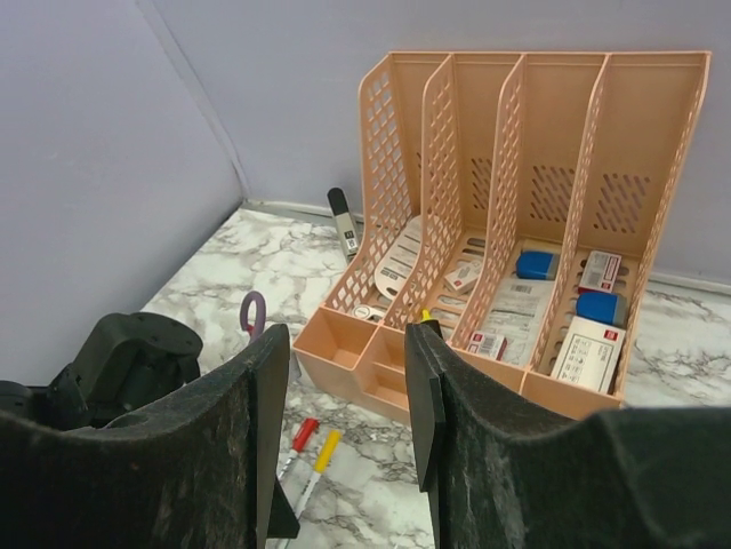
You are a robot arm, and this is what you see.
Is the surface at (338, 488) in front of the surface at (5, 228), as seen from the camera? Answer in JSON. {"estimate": true}
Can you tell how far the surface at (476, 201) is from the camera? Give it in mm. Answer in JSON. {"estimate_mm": 635}
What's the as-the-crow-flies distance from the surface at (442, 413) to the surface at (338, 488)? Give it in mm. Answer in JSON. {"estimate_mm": 440}
